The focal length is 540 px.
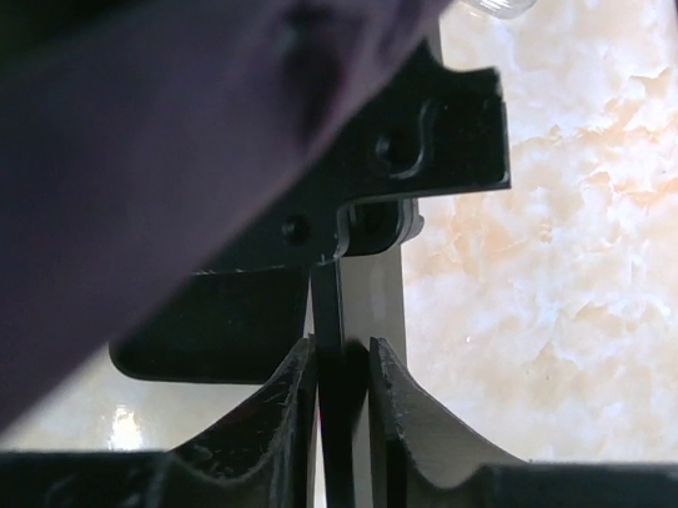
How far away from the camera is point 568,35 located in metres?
0.27

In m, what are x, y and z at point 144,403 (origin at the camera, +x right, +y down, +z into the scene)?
(-0.080, 0.062, 0.222)

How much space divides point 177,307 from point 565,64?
22.2 centimetres

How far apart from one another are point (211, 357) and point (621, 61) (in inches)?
10.02

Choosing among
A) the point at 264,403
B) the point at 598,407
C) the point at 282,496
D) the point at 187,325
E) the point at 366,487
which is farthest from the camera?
the point at 598,407

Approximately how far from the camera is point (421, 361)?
0.25 meters

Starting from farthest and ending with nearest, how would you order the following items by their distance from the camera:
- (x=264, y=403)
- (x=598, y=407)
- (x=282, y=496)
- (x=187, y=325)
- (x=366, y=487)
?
(x=598, y=407) → (x=187, y=325) → (x=366, y=487) → (x=264, y=403) → (x=282, y=496)

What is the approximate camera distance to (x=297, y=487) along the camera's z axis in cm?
9.4

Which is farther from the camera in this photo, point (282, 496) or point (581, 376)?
point (581, 376)

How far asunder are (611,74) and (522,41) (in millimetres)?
55

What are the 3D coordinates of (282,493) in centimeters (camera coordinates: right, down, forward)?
(-0.8, 3.4, 7.4)

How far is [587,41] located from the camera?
276 mm

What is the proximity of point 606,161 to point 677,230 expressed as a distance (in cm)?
6.1

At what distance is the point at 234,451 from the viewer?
0.07 m

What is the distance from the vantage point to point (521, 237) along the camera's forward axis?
26.7 cm

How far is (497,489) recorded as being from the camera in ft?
0.12

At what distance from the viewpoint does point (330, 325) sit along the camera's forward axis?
0.12 meters

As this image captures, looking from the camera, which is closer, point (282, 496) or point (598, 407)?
point (282, 496)

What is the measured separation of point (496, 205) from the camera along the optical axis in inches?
10.35

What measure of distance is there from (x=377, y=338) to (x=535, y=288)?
154 mm

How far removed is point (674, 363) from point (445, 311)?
0.15 metres

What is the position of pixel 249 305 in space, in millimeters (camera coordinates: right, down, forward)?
(-38, 22, 228)

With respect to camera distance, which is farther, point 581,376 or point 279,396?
point 581,376
